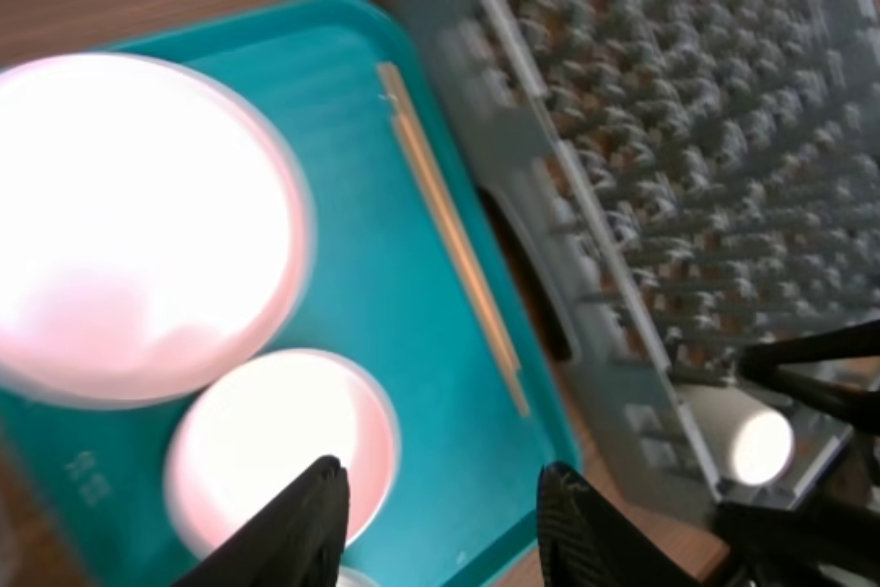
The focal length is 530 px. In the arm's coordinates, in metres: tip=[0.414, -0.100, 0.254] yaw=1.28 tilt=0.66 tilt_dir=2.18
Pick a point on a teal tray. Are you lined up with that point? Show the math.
Teal tray: at (297, 54)
Going straight down, the gripper lands at: (269, 371)
Offset right in the picture ≈ 0.016 m
Offset up in the picture ≈ 0.201 m
Picture right, in the arm's axes = (cos(yaw), sin(yaw)) = (cos(1.28), sin(1.28)) = (0.287, 0.958)
Picture up, in the arm's axes = (-sin(yaw), cos(yaw)) = (-0.958, 0.287)
Move = offset right × picture right + offset up × picture up = 0.016 × (0.287, 0.958) + 0.201 × (-0.958, 0.287) = (-0.188, 0.073) m
Goal = tip + move = (0.414, -0.100) + (-0.188, 0.073) = (0.226, -0.027) m
Length of the move = √((-0.188)² + 0.073²) = 0.202 m
Lined up (within 0.02 m)? 0.202 ≥ 0.02, so no
